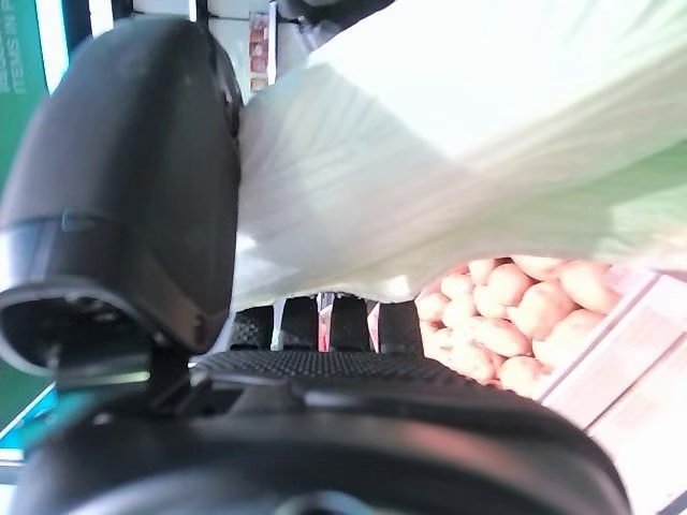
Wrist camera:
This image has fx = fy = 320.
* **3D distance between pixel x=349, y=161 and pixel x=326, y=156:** 0.006 meters
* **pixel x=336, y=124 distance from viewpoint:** 0.086 meters
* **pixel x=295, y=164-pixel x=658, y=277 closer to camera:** Pixel x=295, y=164
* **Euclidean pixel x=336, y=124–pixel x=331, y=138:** 0.004 meters
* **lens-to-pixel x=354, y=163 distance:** 0.087 meters
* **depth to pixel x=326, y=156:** 0.086 meters
